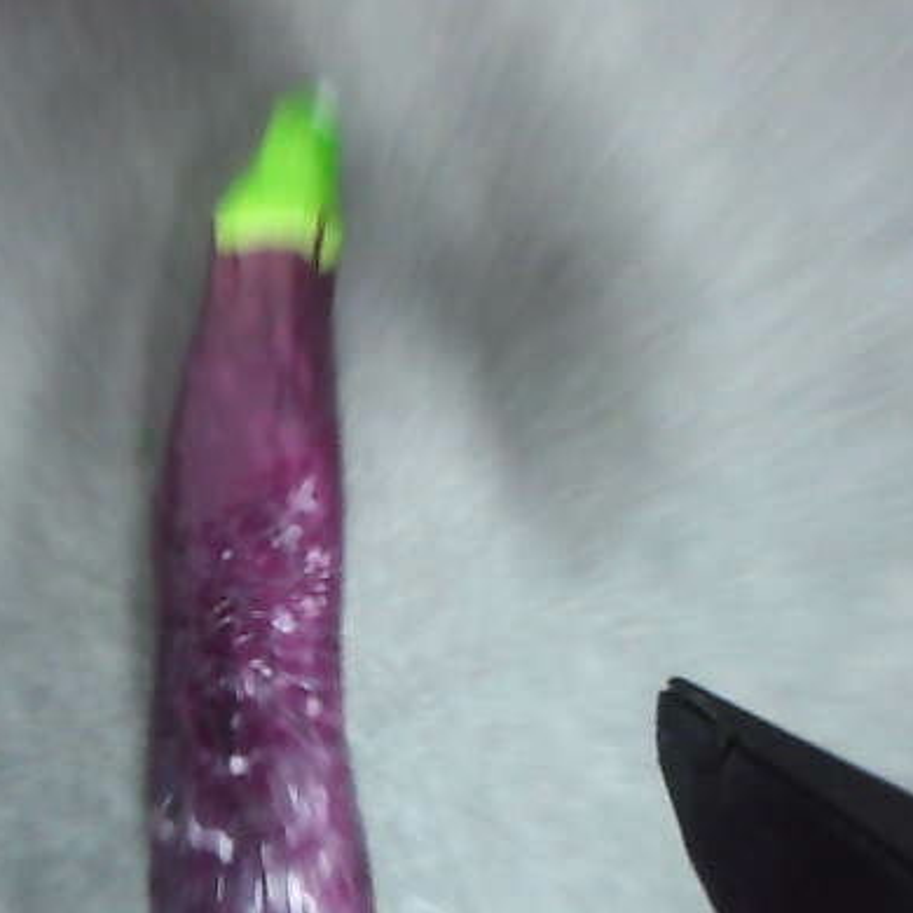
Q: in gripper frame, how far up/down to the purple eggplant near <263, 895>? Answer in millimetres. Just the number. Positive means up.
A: -39
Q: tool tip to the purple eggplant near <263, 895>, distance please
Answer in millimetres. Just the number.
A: 41
